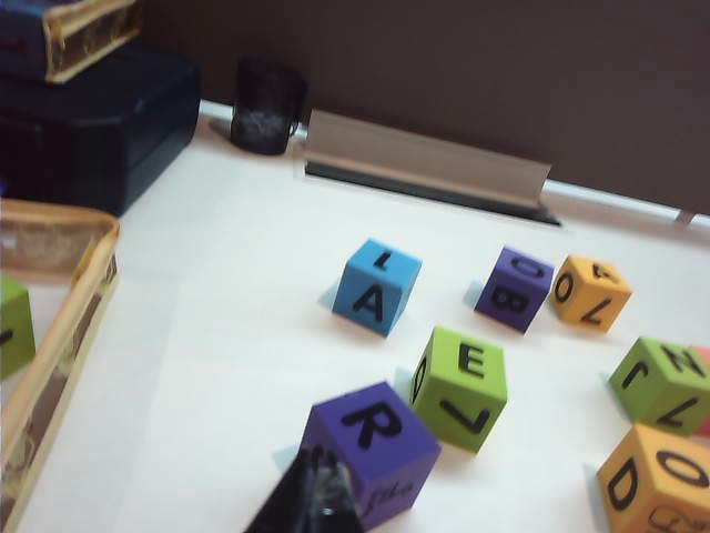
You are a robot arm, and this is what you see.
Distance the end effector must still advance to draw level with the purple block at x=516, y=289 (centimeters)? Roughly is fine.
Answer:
32 centimeters
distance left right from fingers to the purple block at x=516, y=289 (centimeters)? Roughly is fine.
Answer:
14 centimeters to the right
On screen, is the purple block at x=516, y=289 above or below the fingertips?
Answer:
above
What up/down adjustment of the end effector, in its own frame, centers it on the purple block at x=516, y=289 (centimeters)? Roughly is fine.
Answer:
15 centimeters down
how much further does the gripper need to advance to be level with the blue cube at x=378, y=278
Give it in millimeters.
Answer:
269 millimeters
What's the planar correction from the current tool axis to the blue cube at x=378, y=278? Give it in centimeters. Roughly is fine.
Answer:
2 centimeters to the right, then 11 centimeters down
